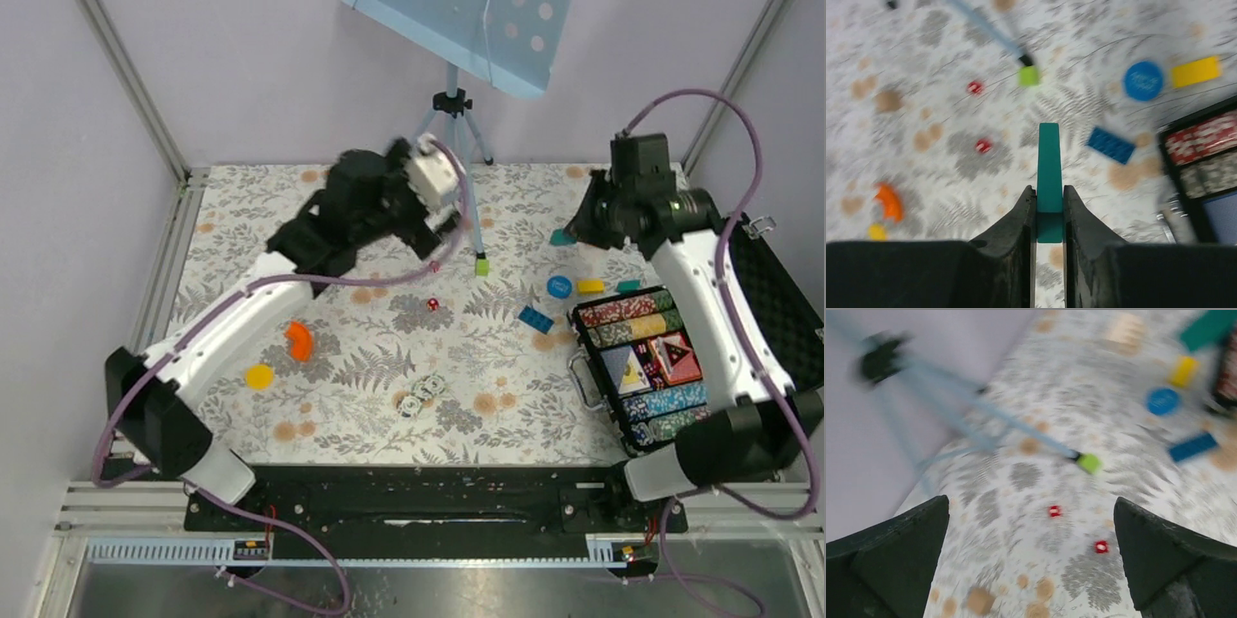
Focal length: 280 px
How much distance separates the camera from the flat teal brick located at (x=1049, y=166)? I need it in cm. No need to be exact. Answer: roughly 15 cm
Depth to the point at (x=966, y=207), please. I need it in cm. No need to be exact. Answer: roughly 51 cm
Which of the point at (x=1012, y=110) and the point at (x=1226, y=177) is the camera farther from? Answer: the point at (x=1012, y=110)
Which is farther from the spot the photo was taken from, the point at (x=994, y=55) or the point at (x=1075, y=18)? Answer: the point at (x=994, y=55)
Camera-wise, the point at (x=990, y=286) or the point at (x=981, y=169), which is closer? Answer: the point at (x=990, y=286)
